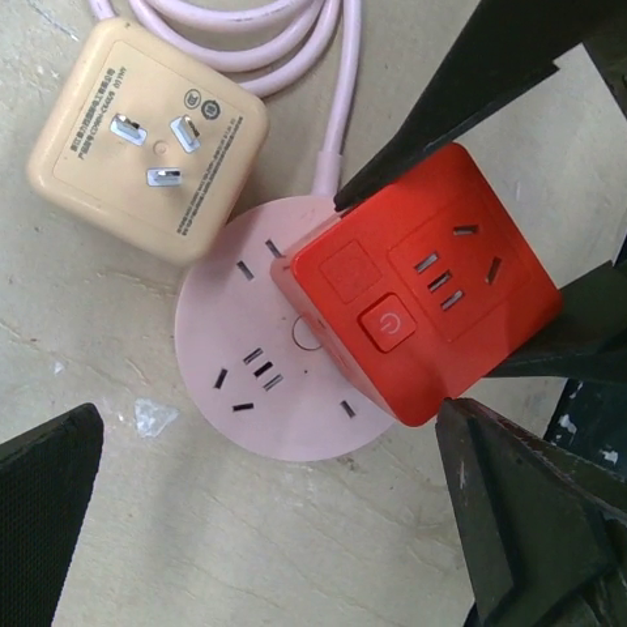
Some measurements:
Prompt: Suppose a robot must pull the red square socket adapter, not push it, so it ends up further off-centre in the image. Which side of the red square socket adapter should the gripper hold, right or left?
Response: Right

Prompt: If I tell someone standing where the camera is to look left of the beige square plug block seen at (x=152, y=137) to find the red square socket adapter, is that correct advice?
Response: No

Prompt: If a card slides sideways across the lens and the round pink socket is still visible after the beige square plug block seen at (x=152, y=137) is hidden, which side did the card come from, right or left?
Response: Left

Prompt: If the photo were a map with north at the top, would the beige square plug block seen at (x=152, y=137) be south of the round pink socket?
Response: No

